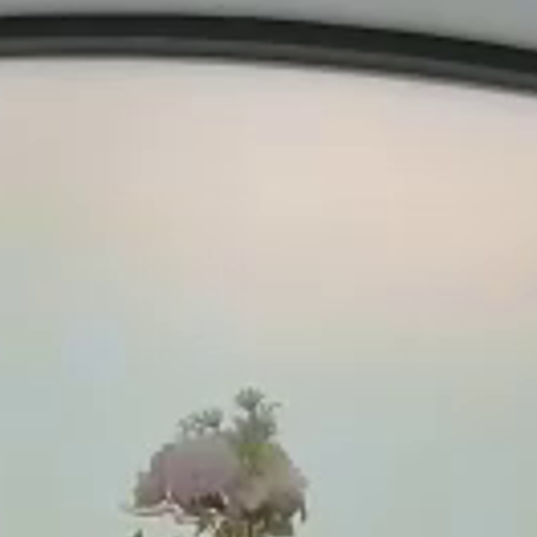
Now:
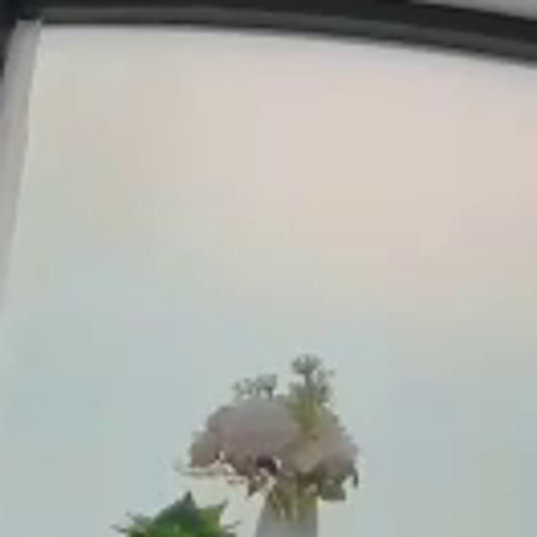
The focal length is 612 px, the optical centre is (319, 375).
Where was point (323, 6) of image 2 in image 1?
[263, 33]
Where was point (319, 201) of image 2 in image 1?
[264, 229]
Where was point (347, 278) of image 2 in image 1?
[295, 305]
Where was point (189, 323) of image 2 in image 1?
[137, 356]
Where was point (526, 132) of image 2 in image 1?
[469, 153]
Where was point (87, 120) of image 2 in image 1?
[30, 152]
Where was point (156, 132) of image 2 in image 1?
[99, 163]
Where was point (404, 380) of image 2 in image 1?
[356, 405]
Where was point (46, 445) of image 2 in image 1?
out of view
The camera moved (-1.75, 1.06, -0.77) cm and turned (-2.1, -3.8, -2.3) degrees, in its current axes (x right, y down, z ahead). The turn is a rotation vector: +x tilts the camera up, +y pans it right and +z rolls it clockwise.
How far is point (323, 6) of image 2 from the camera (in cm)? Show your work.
Match in image 1: (263, 33)
Lens distortion: too large to triangulate
Depth ≈ 110.5 cm
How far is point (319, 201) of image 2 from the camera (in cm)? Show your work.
Match in image 1: (264, 229)
Lens distortion: small
With the camera's turn undone = (264, 229) rotated by (2.1, 3.8, 2.3) degrees = (311, 204)
Shift in x = 311 - 319 = -8 px, too small to triangulate
Depth ≈ 117.4 cm
